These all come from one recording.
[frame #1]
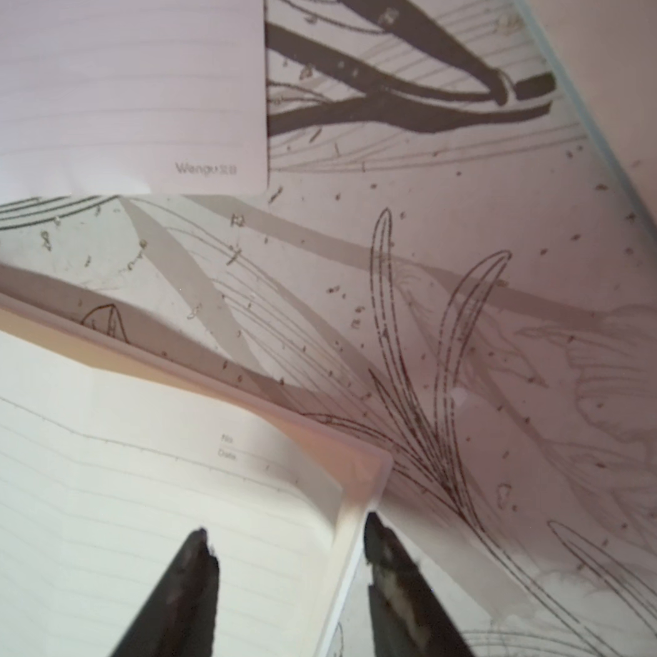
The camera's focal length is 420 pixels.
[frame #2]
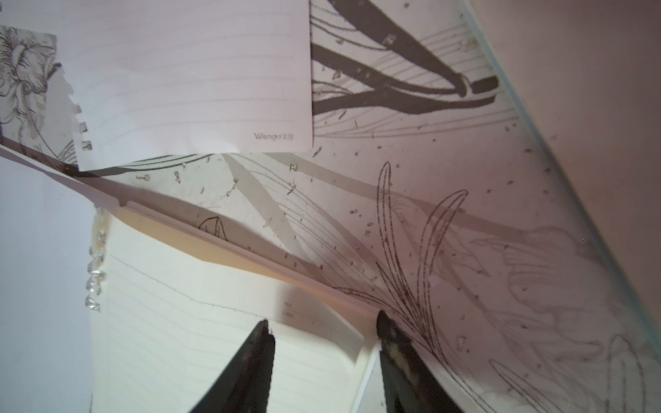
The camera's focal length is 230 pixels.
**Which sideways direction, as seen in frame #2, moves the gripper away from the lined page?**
Right.

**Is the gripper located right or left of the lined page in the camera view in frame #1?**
Right.

